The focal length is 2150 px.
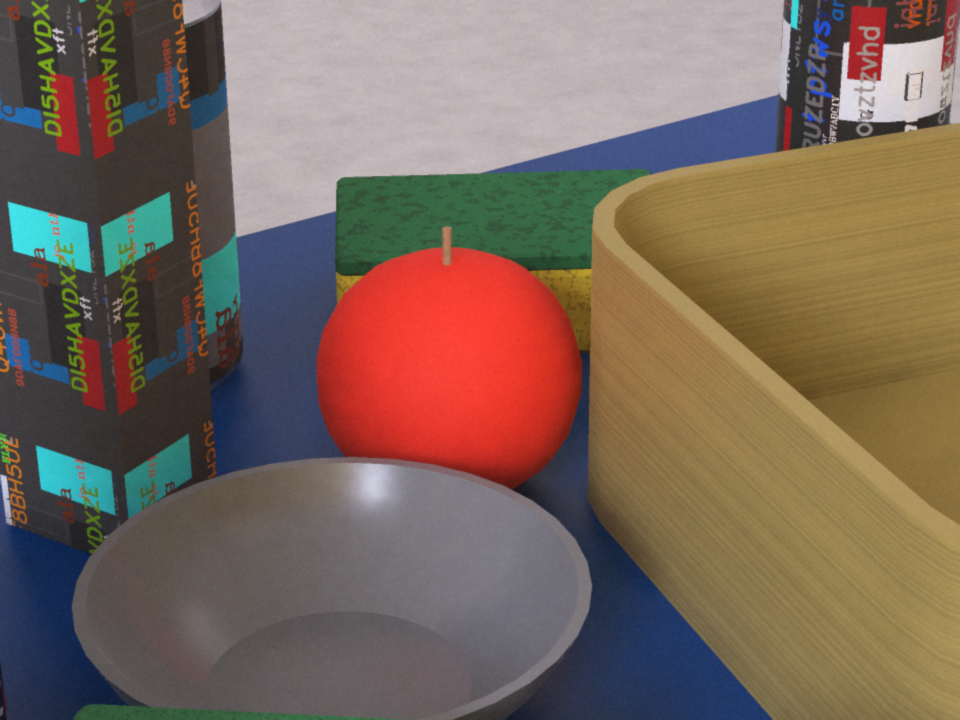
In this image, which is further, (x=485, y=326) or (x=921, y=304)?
(x=921, y=304)

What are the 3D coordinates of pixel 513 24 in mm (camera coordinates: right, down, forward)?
(57, -568, 3630)

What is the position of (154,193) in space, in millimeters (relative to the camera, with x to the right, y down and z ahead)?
(-81, -41, 534)

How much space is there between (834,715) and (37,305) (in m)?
0.223

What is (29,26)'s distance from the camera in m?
0.506

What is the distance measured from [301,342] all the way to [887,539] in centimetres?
28.7

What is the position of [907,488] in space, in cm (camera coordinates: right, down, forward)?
(8.7, 2.6, 43.7)

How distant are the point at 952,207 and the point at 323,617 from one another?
22.9cm

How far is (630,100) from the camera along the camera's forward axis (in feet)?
10.796

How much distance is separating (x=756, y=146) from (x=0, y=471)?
36.8 centimetres

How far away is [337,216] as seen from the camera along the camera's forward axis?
27.05 inches

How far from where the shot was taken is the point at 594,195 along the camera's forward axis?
2.297 feet

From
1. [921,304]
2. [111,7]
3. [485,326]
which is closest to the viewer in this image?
[111,7]

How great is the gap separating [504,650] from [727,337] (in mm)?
92

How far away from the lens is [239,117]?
3.237m

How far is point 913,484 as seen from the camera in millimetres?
596

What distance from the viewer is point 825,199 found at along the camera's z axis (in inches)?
24.10

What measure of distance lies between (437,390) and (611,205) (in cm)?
7.0

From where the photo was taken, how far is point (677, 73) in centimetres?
340.0

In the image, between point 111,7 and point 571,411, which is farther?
point 571,411

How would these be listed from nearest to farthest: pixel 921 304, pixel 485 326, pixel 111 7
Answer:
pixel 111 7 → pixel 485 326 → pixel 921 304

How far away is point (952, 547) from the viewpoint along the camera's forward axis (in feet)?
1.375
